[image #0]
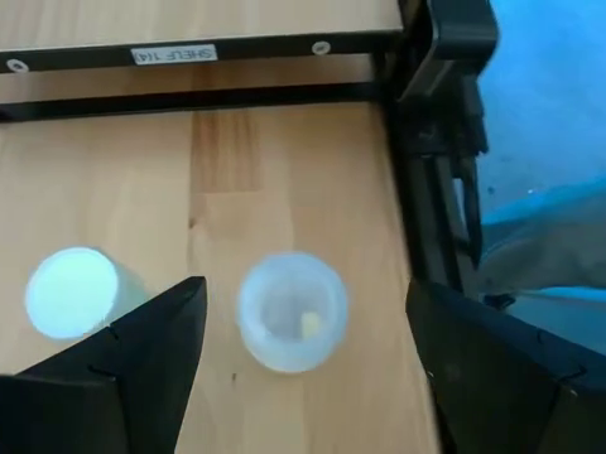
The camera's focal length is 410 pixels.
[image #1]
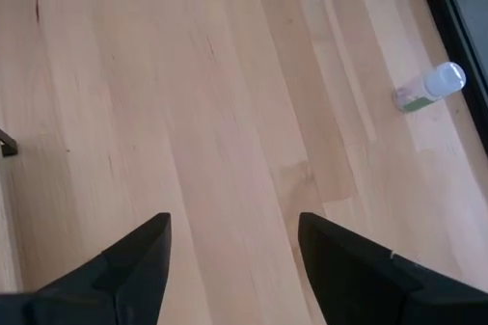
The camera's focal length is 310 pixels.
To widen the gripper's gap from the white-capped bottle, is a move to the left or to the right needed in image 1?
left
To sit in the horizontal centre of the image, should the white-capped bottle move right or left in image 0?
right
